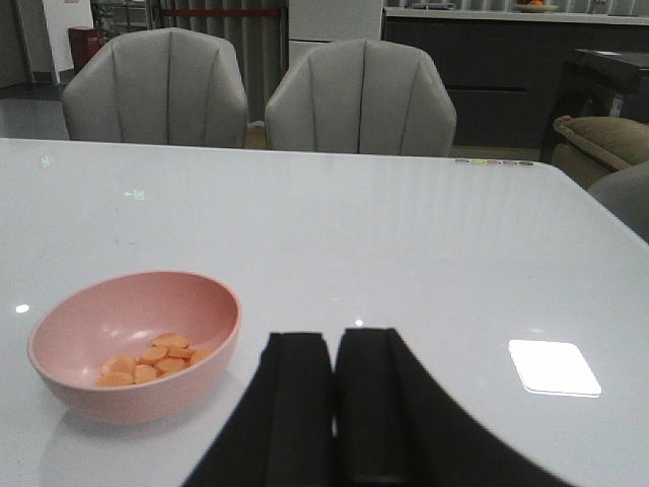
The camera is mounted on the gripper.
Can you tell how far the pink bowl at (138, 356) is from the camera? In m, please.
0.381 m.
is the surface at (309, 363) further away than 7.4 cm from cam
Yes.
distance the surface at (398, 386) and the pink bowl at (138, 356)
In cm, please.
33.1 cm.
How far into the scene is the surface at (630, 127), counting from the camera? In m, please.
1.380 m.
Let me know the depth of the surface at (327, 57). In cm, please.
128.7 cm.
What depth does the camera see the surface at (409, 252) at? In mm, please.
566 mm.
